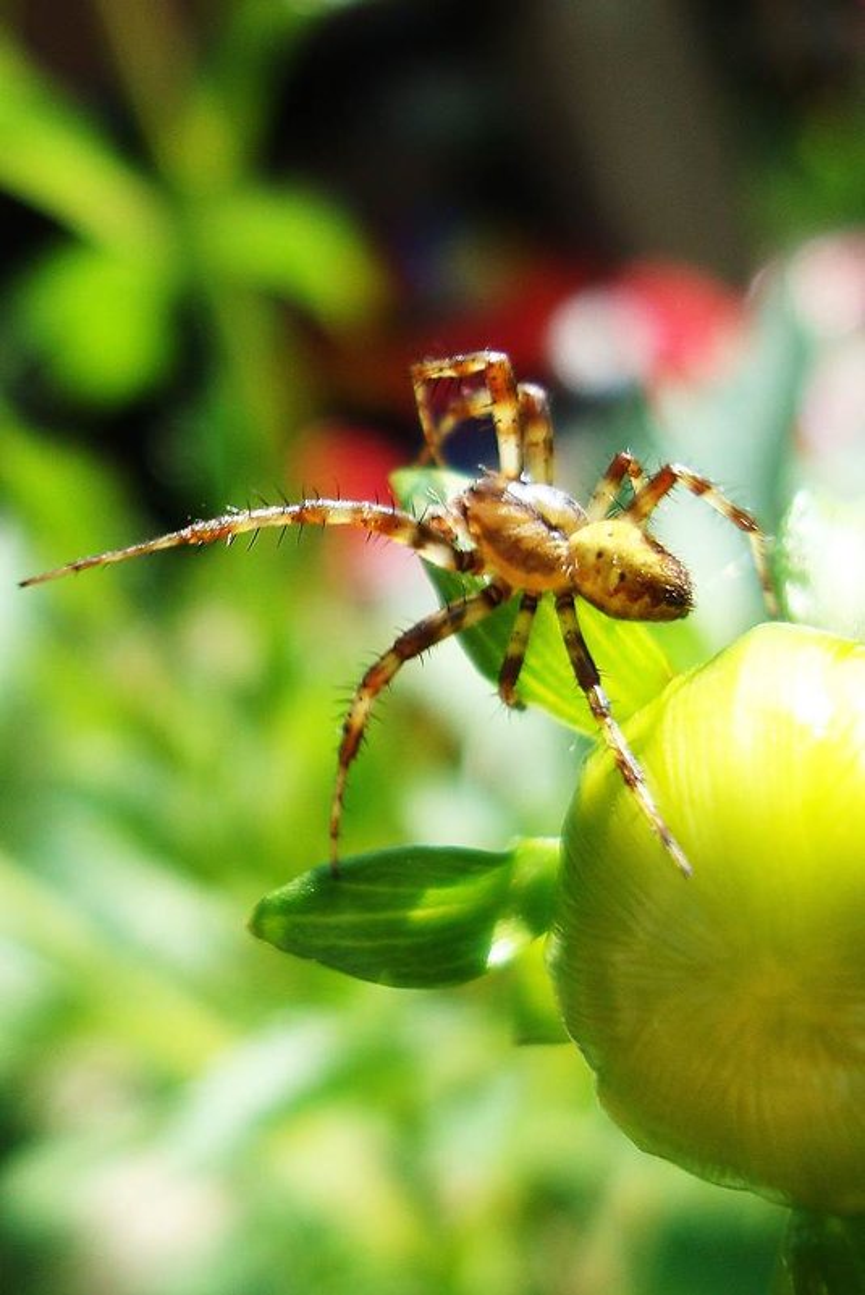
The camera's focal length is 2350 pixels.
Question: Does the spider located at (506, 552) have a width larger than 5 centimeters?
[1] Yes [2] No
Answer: [2]

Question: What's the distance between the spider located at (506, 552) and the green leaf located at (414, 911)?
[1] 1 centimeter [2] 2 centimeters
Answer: [2]

